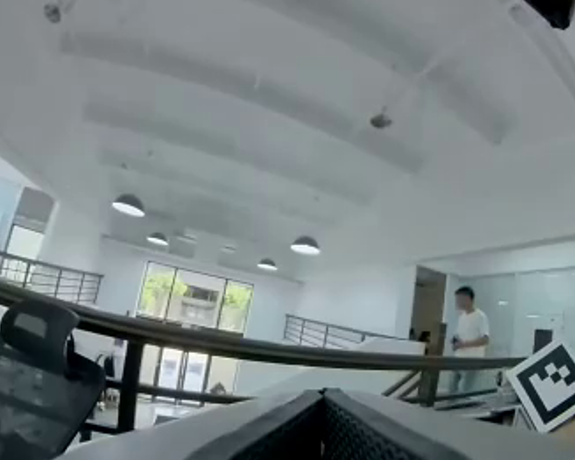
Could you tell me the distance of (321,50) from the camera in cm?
268.6

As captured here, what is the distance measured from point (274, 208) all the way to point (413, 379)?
4739mm

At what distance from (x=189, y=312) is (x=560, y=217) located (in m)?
7.472

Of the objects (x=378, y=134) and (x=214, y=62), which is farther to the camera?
(x=378, y=134)

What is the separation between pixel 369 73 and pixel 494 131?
1.750 meters

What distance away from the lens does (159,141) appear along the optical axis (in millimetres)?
4717

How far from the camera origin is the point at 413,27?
2.056m

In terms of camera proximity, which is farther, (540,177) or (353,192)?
(353,192)

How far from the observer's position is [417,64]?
2407 mm

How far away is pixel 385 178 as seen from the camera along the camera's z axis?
459.6cm

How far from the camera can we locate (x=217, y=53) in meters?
3.026

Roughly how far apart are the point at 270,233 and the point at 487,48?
6.055 m

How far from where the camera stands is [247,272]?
7154mm

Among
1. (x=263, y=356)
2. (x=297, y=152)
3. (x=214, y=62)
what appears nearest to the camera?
(x=263, y=356)

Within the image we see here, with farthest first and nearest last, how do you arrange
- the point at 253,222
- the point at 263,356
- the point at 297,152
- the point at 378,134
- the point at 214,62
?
1. the point at 253,222
2. the point at 297,152
3. the point at 378,134
4. the point at 214,62
5. the point at 263,356

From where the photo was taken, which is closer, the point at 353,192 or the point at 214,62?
the point at 214,62

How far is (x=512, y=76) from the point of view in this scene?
80.27 inches

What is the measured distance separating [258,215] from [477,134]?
5.253 m

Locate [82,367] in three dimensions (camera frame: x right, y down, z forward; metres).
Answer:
(-0.556, 0.344, 0.576)

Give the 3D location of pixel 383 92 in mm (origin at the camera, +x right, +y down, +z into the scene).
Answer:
(1122, -1704, 2980)

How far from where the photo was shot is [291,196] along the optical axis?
5.742m

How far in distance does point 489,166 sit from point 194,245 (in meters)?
6.664

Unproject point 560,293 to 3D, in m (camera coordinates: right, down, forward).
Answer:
(4.425, 0.937, 2.989)
